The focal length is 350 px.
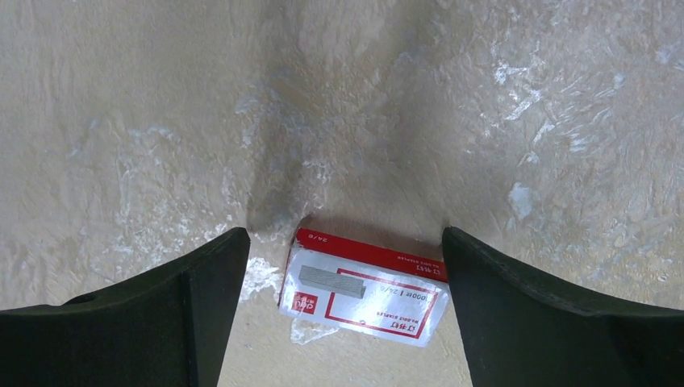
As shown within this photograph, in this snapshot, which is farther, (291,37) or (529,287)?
(291,37)

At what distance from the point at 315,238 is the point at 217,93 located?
70 mm

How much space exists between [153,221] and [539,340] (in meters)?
0.156

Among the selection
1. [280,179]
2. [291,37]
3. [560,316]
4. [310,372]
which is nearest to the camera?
[560,316]

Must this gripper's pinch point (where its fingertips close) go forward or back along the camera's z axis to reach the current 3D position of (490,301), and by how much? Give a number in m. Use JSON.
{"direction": "back", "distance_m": 0.048}

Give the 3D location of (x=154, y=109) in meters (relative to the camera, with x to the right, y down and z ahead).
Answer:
(-0.078, -0.036, 0.140)

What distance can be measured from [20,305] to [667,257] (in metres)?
0.315

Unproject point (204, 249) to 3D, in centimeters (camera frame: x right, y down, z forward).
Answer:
(-4.8, 1.7, 11.6)

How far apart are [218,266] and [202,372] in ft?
0.103

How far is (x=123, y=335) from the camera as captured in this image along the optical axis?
68 mm

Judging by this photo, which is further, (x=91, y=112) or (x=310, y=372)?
(x=310, y=372)

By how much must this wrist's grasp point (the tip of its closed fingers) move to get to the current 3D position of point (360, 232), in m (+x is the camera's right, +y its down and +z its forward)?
(0.007, -0.001, 0.005)

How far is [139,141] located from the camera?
145 mm

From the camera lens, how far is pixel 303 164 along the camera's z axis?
14.5 cm

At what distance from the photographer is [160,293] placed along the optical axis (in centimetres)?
8.1

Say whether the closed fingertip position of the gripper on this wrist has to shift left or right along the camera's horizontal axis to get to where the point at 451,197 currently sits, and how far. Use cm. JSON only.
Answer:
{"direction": "right", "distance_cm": 4.4}

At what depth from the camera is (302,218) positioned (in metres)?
0.154

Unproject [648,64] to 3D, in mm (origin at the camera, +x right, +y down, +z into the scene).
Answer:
(106, -48, 123)

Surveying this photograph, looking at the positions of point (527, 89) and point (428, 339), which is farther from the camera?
point (428, 339)

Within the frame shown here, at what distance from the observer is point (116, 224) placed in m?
0.161

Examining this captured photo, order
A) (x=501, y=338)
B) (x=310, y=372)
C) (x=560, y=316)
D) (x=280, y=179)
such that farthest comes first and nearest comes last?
(x=310, y=372) → (x=280, y=179) → (x=501, y=338) → (x=560, y=316)

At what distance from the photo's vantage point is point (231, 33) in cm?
12.8

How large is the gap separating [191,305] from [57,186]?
0.111 meters

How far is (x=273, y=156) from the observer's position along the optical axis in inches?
5.68

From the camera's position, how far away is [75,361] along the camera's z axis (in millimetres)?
58

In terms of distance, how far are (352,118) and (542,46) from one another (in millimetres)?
72

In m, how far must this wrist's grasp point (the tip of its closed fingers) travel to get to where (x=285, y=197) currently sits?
0.030
